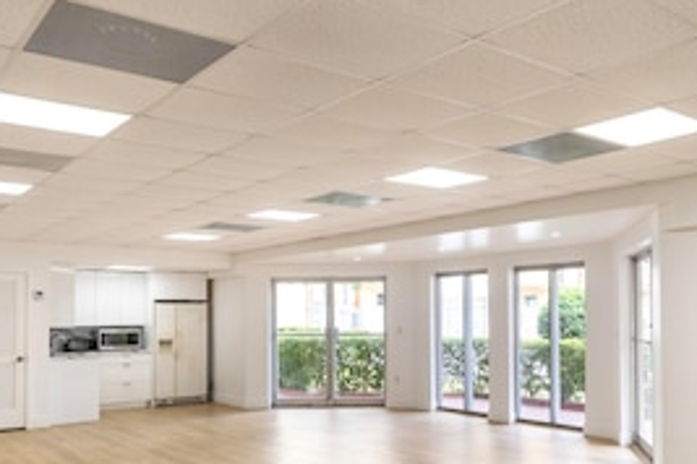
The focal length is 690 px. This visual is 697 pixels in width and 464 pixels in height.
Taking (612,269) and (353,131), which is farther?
(612,269)

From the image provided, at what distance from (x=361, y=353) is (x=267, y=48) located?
9.45m

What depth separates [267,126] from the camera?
439cm

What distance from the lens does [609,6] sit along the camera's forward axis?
2528 millimetres

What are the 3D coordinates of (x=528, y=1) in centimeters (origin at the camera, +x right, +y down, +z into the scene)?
(67, -83, 253)

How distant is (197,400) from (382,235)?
20.5 ft

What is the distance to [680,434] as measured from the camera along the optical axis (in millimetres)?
5195

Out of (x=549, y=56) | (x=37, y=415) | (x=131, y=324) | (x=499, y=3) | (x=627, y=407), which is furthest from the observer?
(x=131, y=324)

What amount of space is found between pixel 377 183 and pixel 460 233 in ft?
7.27

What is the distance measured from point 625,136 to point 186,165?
321 centimetres

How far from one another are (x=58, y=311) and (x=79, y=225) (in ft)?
9.64

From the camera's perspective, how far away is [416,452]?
760 cm

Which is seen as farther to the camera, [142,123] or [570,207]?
[570,207]

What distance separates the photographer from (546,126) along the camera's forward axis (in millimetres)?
4093

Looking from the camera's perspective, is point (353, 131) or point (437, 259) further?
point (437, 259)

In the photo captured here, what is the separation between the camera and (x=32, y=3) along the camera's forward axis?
2.89m

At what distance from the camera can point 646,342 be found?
24.5ft

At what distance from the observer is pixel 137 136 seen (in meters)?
4.79

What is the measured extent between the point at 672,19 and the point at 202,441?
7.84 meters

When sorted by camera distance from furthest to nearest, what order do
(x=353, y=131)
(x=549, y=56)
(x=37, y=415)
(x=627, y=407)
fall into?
1. (x=37, y=415)
2. (x=627, y=407)
3. (x=353, y=131)
4. (x=549, y=56)

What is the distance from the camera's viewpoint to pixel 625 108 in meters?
3.66

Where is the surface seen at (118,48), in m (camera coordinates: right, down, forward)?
(-0.92, -0.75, 3.27)

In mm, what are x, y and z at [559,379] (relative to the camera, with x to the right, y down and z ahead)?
(3026, 2108, 9336)
